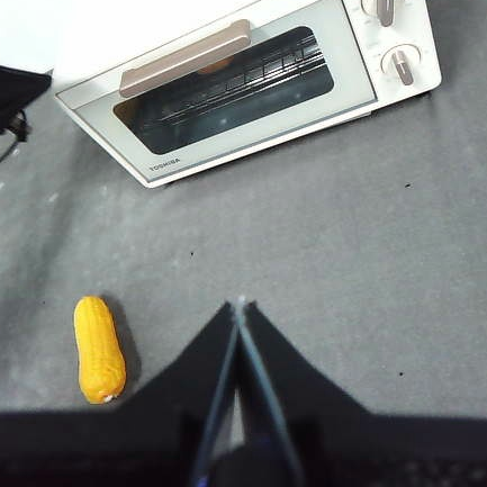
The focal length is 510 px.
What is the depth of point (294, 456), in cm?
7.1
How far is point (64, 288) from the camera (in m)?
0.641
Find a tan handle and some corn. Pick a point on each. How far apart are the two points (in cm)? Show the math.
Tan handle: at (232, 39), depth ≈ 43.4 cm
Corn: at (102, 369), depth ≈ 50.4 cm
Offset in the image plane ≈ 32.9 cm
Depth offset = 50.4 − 43.4 = 7.0 cm
Straight-line distance = √(offset in the image plane² + depth offset²) = √(32.9² + 7.0²) = 33.6 cm
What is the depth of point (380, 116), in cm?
56.6
